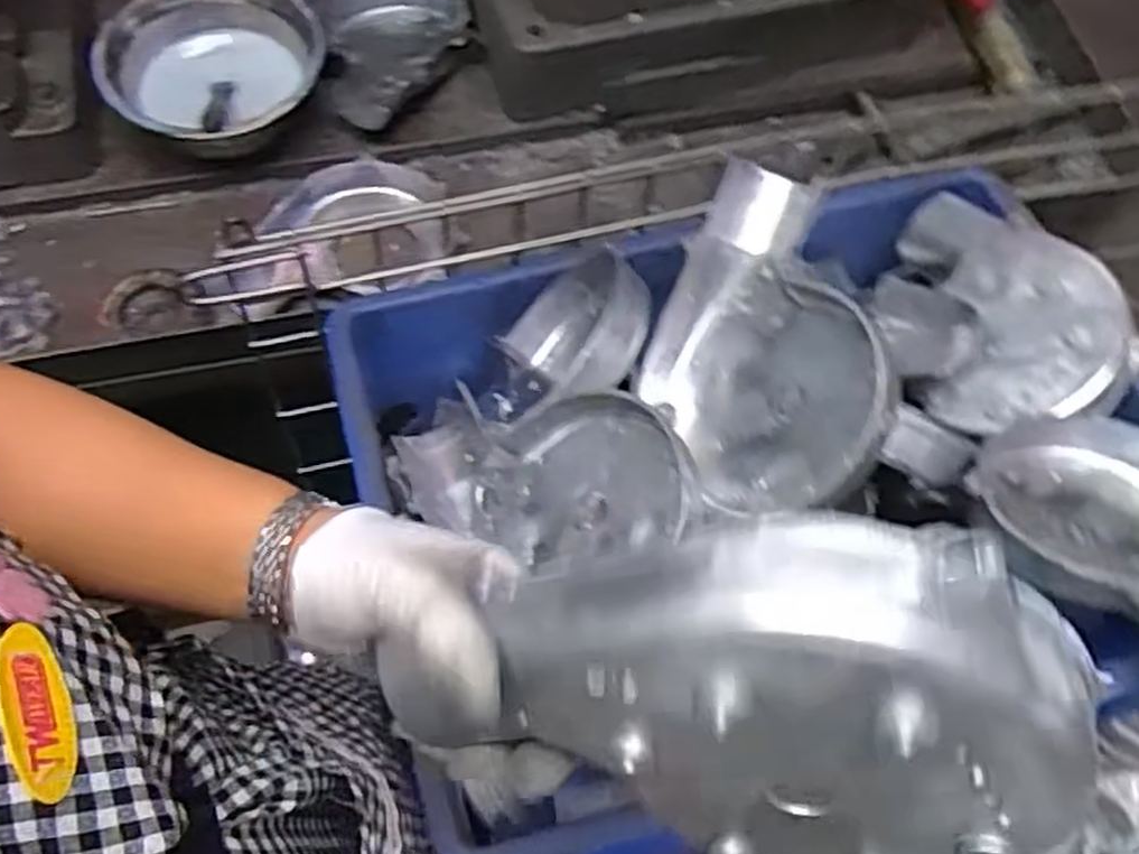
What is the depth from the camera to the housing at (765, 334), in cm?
52.7
